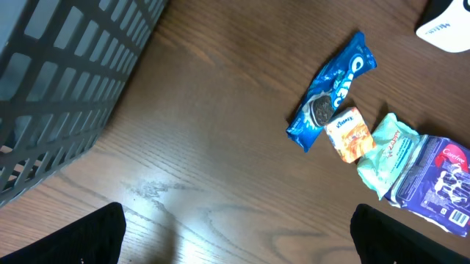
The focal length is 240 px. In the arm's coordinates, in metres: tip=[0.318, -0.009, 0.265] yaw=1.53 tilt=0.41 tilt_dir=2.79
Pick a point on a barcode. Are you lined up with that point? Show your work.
Barcode: pixel (454, 218)
Spot straight below the gripper: (211, 142)
Offset right in the image ≈ 0.366 m
Offset up in the image ≈ -0.110 m
Image right, in the arm's axes = (cos(yaw), sin(yaw)) = (cos(1.53), sin(1.53)) = (0.041, 0.999)
Image up, in the arm's axes = (-sin(yaw), cos(yaw)) = (-0.999, 0.041)
Move = offset right × image right + offset up × image up = 0.366 × (0.041, 0.999) + (-0.110) × (-0.999, 0.041) = (0.125, 0.361) m
Goal = tip + move = (0.318, -0.009) + (0.125, 0.361) = (0.443, 0.352) m
Length of the move = √(0.125² + 0.361²) = 0.382 m
Lined up (within 0.02 m)? 0.382 ≥ 0.02, so no
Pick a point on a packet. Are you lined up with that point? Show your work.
Packet: pixel (328, 89)
Spot straight below the gripper: (211, 142)
Offset right in the image ≈ 0.170 m
Offset up in the image ≈ 0.083 m
Image right, in the arm's axes = (cos(yaw), sin(yaw)) = (cos(1.53), sin(1.53)) = (0.041, 0.999)
Image up, in the arm's axes = (-sin(yaw), cos(yaw)) = (-0.999, 0.041)
Move = offset right × image right + offset up × image up = 0.170 × (0.041, 0.999) + 0.083 × (-0.999, 0.041) = (-0.076, 0.173) m
Goal = tip + move = (0.318, -0.009) + (-0.076, 0.173) = (0.242, 0.164) m
Length of the move = √((-0.076)² + 0.173²) = 0.189 m
Lined up (within 0.02 m)? 0.189 ≥ 0.02, so no
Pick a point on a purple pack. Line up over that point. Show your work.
Purple pack: pixel (429, 190)
Spot straight below the gripper: (211, 142)
Offset right in the image ≈ 0.319 m
Offset up in the image ≈ -0.064 m
Image right, in the arm's axes = (cos(yaw), sin(yaw)) = (cos(1.53), sin(1.53)) = (0.041, 0.999)
Image up, in the arm's axes = (-sin(yaw), cos(yaw)) = (-0.999, 0.041)
Move = offset right × image right + offset up × image up = 0.319 × (0.041, 0.999) + (-0.064) × (-0.999, 0.041) = (0.077, 0.316) m
Goal = tip + move = (0.318, -0.009) + (0.077, 0.316) = (0.395, 0.307) m
Length of the move = √(0.077² + 0.316²) = 0.325 m
Lined up before the move (within 0.02 m)? 0.325 ≥ 0.02, so no
